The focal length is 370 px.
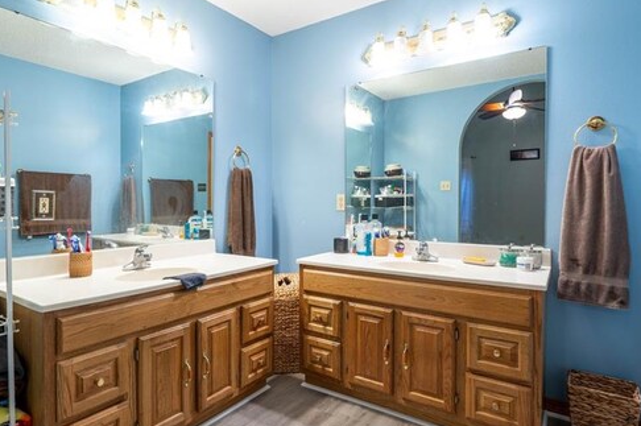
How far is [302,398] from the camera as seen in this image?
227cm

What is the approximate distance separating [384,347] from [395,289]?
0.34 meters

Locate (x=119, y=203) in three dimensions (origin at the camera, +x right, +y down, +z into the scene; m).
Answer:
(-1.15, -0.05, 2.05)

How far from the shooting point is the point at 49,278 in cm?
171

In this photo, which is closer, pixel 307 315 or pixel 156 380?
pixel 156 380

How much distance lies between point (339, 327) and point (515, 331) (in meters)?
0.93

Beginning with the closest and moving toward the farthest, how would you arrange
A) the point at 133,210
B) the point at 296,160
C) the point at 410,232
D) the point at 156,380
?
the point at 156,380, the point at 133,210, the point at 410,232, the point at 296,160

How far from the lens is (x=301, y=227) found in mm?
3038

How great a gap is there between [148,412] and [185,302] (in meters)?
0.49

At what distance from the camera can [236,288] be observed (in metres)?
2.04

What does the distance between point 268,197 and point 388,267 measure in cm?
132

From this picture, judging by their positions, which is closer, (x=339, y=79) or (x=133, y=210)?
(x=133, y=210)

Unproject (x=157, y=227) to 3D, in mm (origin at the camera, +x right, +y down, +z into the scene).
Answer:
(-1017, 90, 2257)

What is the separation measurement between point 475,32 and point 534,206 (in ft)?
3.60

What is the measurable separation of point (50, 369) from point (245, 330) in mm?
976

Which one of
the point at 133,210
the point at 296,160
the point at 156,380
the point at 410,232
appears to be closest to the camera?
the point at 156,380

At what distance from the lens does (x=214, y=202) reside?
2642 mm

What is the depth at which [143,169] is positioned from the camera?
2169 mm

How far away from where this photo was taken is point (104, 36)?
6.46 ft

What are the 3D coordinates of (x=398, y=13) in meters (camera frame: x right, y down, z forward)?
(0.54, -1.38, 2.55)

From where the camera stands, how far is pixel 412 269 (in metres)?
2.11

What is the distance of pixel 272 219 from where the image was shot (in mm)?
3170

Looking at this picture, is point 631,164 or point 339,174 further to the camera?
point 339,174
